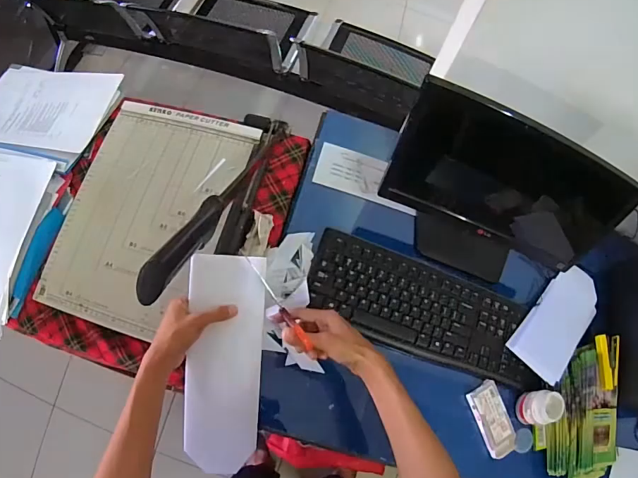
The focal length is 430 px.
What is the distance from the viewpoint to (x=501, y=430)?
2.067 ft

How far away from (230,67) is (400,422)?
1355 millimetres

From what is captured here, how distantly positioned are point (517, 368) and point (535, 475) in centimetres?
21.2

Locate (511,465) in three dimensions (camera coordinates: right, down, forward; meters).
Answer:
(0.356, 0.381, 0.634)

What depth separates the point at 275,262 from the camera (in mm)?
701

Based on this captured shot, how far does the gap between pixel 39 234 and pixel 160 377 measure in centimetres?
37.9

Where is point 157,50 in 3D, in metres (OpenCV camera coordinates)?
(-0.593, -0.752, 1.484)

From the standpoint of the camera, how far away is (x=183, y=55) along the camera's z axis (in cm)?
144.7

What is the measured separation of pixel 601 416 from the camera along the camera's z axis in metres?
0.613

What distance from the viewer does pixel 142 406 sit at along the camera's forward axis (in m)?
0.422

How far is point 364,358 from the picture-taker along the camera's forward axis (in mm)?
500

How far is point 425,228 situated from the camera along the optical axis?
759 millimetres

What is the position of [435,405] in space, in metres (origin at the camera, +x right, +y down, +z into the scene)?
(0.196, 0.263, 0.648)

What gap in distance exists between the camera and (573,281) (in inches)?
29.14

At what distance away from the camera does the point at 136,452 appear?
39.1cm
